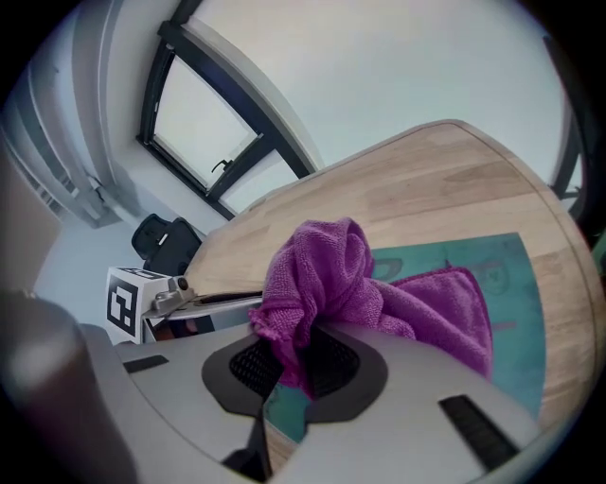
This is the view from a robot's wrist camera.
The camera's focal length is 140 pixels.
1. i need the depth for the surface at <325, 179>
32.7 centimeters.
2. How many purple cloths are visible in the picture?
One purple cloth.
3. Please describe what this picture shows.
A wide-angle view shows a gripper holding a crumpled purple cloth above a wooden table with a teal mat, with a black-and-white marker, a dark chair and a dark-framed window in the background.
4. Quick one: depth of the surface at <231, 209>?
120.3 centimeters.
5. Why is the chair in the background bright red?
The chair in the background is black, not red.
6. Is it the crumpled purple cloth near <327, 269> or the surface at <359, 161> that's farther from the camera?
The surface at <359, 161>.
